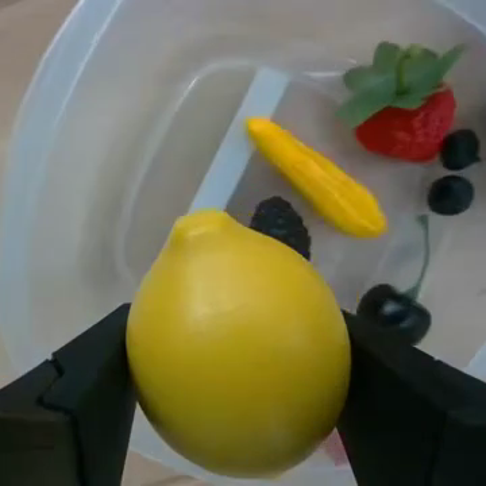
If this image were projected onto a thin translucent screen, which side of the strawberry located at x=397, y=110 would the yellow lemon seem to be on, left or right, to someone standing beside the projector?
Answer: left
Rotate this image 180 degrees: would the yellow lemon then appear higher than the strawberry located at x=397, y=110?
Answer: yes
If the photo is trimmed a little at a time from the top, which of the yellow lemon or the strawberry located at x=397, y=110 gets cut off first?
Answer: the strawberry
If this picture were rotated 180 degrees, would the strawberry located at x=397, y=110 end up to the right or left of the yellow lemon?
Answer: left
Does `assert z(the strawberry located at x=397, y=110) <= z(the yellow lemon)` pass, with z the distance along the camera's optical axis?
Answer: no
